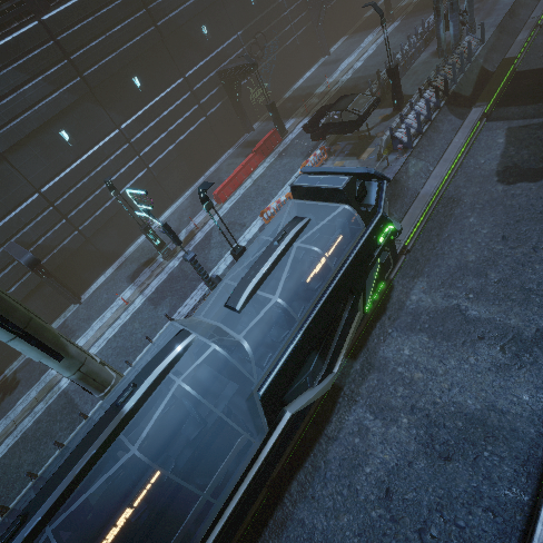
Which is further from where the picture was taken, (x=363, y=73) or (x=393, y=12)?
(x=393, y=12)

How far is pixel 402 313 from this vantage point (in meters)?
13.3

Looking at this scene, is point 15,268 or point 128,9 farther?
point 128,9

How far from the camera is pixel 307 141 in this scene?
2315 cm

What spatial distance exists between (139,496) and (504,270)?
13.0 m

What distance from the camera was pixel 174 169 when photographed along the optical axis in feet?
81.4

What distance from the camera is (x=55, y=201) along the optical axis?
1983 centimetres

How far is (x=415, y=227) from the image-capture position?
15062mm

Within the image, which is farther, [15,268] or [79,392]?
[15,268]

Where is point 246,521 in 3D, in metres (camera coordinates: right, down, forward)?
(-0.75, 7.36, 10.51)

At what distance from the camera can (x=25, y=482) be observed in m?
13.7

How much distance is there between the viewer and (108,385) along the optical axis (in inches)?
393

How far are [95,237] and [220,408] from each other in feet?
57.2

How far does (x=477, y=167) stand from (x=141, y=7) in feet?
68.4

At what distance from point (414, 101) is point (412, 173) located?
413 cm

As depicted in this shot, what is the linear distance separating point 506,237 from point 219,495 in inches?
517

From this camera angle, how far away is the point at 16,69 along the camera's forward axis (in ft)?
56.5

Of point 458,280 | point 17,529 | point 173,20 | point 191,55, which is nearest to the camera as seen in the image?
point 17,529

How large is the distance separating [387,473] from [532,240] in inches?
380

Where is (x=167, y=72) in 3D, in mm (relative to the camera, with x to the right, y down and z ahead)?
(-6813, -12976, 23015)

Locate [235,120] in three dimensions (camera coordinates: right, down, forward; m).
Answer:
(-2.86, -11.82, 27.76)

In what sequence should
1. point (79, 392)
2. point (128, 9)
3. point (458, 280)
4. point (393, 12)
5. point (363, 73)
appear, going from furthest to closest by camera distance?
point (393, 12)
point (363, 73)
point (128, 9)
point (79, 392)
point (458, 280)

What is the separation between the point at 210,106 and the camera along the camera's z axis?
25645mm
